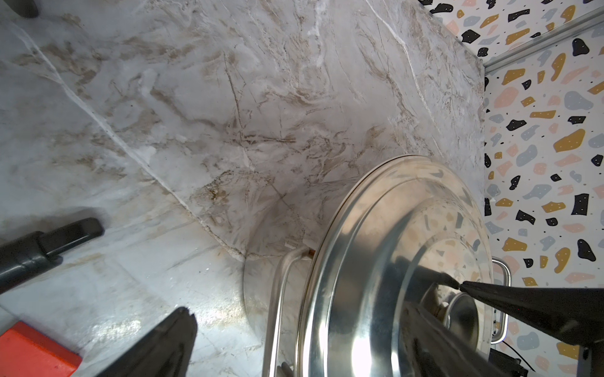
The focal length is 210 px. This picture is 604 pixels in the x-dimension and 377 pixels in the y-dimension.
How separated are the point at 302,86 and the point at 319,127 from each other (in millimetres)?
62

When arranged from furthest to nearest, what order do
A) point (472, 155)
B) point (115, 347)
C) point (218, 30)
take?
point (472, 155)
point (218, 30)
point (115, 347)

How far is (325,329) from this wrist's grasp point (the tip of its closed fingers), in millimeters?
46

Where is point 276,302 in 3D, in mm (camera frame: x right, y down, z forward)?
(-13, 61, 129)

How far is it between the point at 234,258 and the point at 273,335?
0.509 ft

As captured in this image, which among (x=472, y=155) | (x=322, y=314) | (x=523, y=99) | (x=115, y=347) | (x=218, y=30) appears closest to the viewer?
(x=322, y=314)

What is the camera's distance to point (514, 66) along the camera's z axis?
0.656 metres

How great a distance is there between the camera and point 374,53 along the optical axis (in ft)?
1.332

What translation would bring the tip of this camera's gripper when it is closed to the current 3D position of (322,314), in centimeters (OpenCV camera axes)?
(1.4, 1.8, 3.4)

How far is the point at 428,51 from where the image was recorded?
1.648 ft

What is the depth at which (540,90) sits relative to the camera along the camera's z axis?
1.995 feet

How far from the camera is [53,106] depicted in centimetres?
19.1

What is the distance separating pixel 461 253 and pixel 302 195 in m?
0.184

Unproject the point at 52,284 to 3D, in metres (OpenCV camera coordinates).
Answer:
(-0.218, 0.073, 0.187)

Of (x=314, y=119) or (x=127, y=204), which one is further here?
(x=314, y=119)

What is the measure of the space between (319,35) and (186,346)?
402 millimetres

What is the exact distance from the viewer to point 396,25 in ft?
1.457

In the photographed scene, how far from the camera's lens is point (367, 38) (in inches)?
15.64

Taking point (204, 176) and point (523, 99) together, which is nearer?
point (204, 176)

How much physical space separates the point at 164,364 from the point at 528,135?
0.934m

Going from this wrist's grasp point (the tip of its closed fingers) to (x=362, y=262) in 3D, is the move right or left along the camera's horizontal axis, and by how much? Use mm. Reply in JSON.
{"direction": "right", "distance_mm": 42}

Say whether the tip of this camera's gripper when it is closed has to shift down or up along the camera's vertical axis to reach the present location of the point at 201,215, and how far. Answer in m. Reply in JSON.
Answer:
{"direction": "up", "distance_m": 0.029}

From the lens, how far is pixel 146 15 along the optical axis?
0.227m

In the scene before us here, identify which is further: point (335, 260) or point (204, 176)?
point (204, 176)

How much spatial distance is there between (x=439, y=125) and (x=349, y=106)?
0.290 metres

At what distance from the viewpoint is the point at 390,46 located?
43.1cm

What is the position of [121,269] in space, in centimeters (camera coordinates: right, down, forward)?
(-17.7, 6.8, 21.1)
